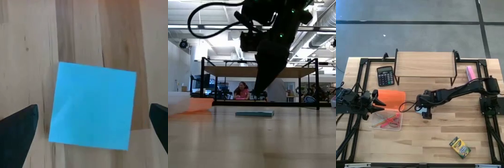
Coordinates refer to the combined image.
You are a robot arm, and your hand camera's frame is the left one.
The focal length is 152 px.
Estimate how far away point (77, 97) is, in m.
0.138
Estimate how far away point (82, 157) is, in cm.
14.8
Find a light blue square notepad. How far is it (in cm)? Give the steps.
Position in the image: (93, 109)
Opposite edges: (88, 146), (98, 66)
Apparent size = sqrt((98 - 88)^2 + (146 - 66)^2) = 81 px
True size: about 7.4 cm
Depth = focal length * true size / apparent size = 152 * 7.4 / 81 = 13.9 cm
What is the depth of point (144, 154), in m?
0.151
